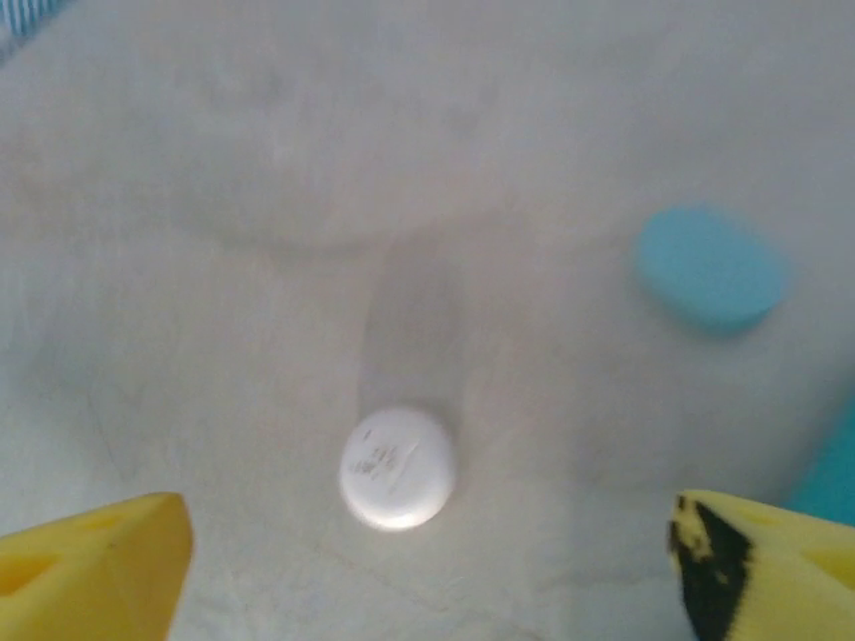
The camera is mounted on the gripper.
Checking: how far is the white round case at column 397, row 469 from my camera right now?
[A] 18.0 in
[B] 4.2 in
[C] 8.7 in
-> C
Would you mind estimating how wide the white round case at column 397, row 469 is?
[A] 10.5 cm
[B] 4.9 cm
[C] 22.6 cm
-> B
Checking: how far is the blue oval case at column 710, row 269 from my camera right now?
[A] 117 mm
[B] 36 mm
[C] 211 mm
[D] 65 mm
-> C
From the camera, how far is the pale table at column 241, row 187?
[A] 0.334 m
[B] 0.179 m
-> A
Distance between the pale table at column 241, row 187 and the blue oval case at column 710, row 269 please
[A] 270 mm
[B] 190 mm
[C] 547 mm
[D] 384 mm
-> A
